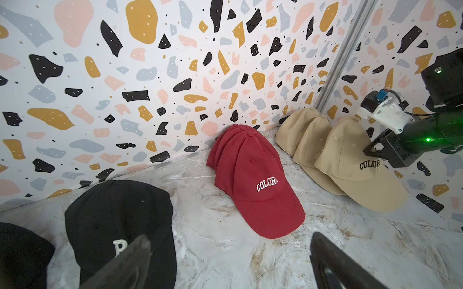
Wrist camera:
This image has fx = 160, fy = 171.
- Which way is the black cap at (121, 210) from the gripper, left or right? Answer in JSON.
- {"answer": "left"}
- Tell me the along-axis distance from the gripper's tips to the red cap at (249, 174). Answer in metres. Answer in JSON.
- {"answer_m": 0.259}
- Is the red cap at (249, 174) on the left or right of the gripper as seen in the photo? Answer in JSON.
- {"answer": "right"}
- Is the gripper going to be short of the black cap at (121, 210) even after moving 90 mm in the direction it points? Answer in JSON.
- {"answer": true}
